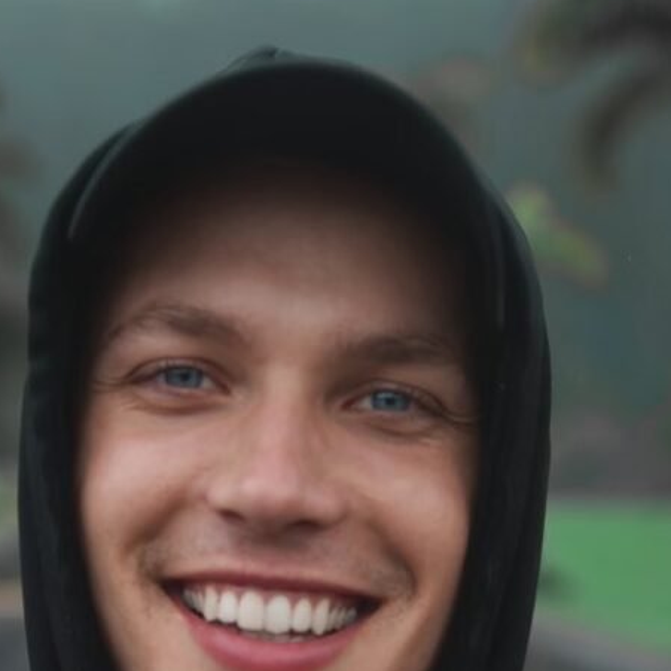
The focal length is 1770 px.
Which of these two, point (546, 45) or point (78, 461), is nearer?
point (78, 461)

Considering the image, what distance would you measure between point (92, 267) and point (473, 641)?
1.48 ft

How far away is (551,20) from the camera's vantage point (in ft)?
63.3

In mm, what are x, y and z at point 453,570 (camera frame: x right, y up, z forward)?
(97, -193, 1453)

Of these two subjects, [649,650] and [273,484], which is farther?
[649,650]

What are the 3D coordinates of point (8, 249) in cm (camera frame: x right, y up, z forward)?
(-608, 160, 3290)

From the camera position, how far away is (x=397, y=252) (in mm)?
1482

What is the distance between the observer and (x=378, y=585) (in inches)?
56.0

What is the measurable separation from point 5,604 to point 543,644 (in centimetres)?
746

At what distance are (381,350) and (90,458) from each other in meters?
0.26

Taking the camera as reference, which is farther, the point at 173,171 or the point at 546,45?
the point at 546,45

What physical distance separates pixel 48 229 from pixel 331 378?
0.86ft

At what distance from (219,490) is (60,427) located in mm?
167

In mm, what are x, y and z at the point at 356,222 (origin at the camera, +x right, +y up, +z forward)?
(17, 93, 1483)

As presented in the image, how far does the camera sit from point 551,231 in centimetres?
1905

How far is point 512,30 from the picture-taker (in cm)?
2008

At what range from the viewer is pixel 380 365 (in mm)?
1456

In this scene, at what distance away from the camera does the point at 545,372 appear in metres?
1.50

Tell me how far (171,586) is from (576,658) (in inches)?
717

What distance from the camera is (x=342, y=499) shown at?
1405mm

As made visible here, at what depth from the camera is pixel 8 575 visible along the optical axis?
1220 inches
